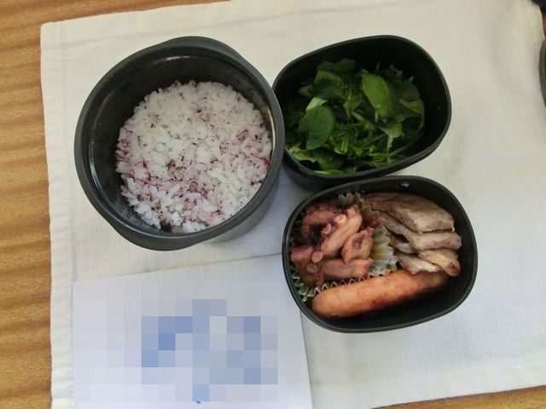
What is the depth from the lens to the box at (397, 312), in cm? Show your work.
Edges: (281, 256), (478, 256)
Real span parallel to the image plane ≈ 13.9 cm
Span in the image = 478 - 281 = 197 px
Focal length ≈ 380 px
Distance = focal length * real span / span in the image = 380 * 13.9 / 197 = 26.8 cm
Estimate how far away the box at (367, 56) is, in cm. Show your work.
Edges: (284, 119), (446, 83)
Real span parallel to the image plane ≈ 12.4 cm
Span in the image = sqrt((446 - 284)^2 + (119 - 83)^2) = 166 px
Distance = focal length * real span / span in the image = 380 * 12.4 / 166 = 28.4 cm
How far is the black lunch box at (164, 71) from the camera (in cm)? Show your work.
Edges: (179, 37), (178, 250)
Real span parallel to the image plane ≈ 15.3 cm
Span in the image = sqrt((179 - 178)^2 + (250 - 37)^2) = 213 px
Distance = focal length * real span / span in the image = 380 * 15.3 / 213 = 27.3 cm
